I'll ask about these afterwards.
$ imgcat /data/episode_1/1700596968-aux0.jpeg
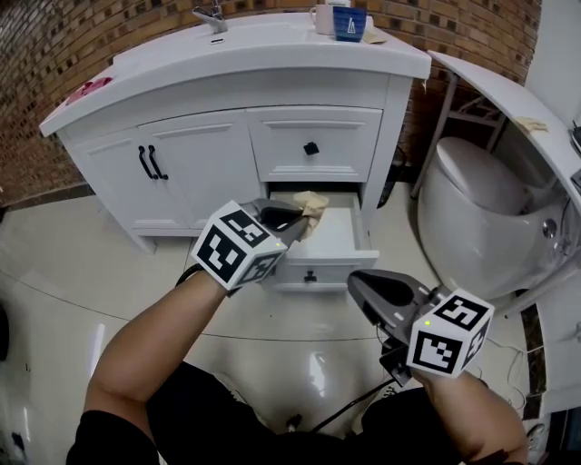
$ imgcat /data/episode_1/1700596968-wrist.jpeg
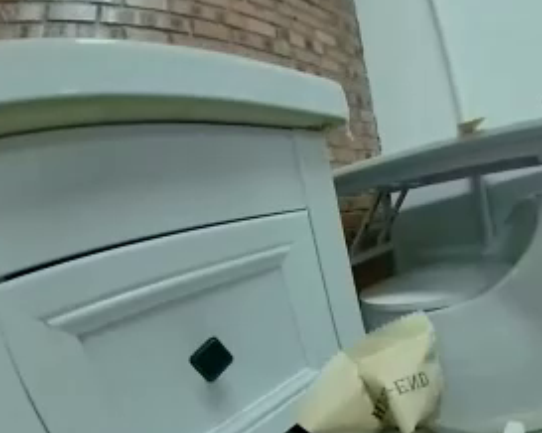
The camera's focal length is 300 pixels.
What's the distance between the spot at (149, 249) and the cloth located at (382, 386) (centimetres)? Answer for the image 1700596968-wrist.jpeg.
21.0

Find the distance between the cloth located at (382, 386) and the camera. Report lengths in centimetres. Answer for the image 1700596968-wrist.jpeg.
9.3

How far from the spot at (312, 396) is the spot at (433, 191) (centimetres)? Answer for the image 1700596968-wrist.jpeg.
104.7

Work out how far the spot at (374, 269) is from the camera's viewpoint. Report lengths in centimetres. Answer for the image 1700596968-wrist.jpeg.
96.4

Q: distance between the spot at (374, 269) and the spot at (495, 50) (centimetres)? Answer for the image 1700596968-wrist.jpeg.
87.1

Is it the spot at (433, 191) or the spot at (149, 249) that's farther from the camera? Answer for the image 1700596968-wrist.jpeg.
spot at (433, 191)

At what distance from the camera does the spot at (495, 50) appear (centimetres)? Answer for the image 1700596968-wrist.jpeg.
77.3

